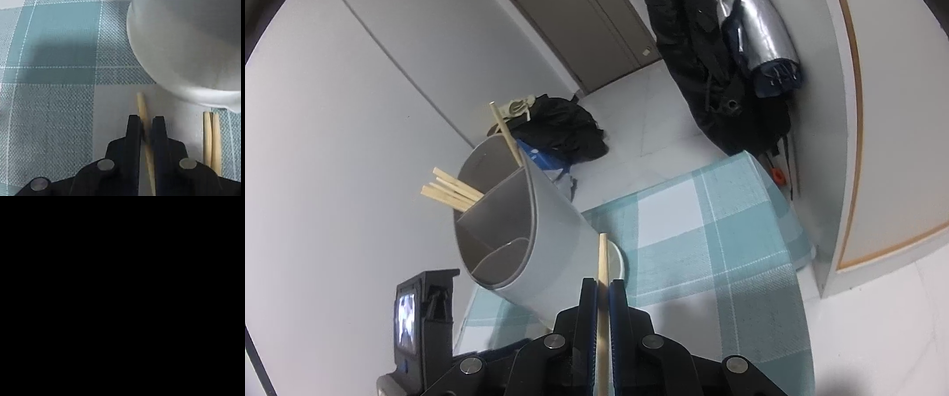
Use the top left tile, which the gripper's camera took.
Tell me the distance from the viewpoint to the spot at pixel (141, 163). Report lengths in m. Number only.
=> 0.124
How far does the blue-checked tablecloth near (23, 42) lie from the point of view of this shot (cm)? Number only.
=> 15.2
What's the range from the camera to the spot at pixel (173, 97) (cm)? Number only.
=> 13.4
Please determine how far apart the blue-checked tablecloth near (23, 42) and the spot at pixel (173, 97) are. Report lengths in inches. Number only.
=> 4.7
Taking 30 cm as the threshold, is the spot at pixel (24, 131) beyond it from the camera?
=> No.
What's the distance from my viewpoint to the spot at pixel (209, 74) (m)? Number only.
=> 0.094
